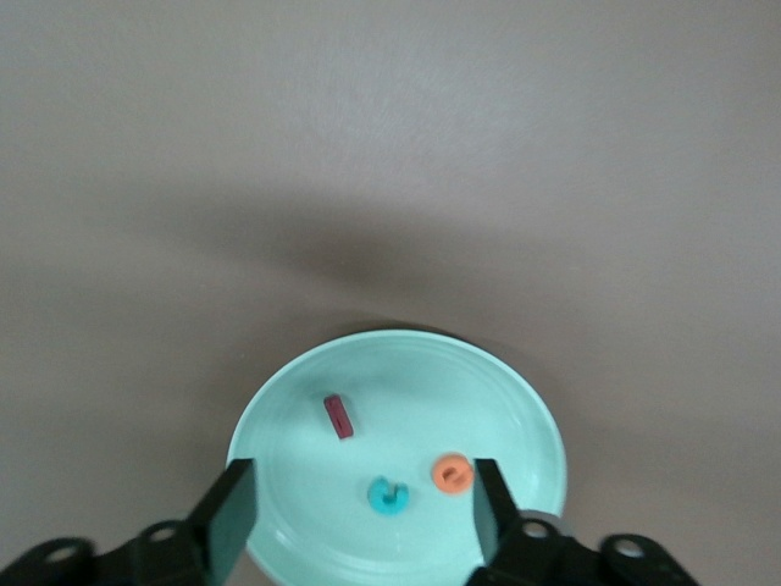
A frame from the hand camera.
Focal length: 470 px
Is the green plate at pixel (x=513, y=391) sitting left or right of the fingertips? Right
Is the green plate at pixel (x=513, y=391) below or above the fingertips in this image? Above
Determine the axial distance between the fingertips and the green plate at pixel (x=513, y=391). Roughly 4.2in
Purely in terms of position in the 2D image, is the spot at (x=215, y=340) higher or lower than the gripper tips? Higher
